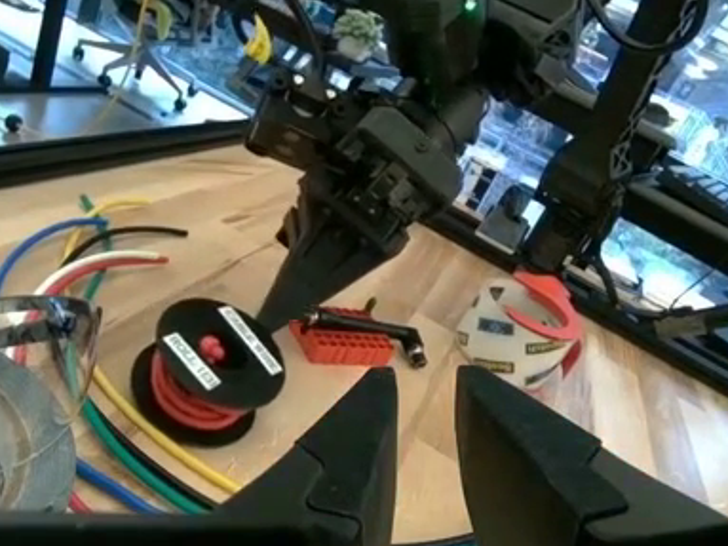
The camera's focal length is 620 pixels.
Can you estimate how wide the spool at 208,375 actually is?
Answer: 5.5 cm
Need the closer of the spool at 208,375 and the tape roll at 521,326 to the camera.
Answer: the spool
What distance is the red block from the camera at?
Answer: 39.3 cm
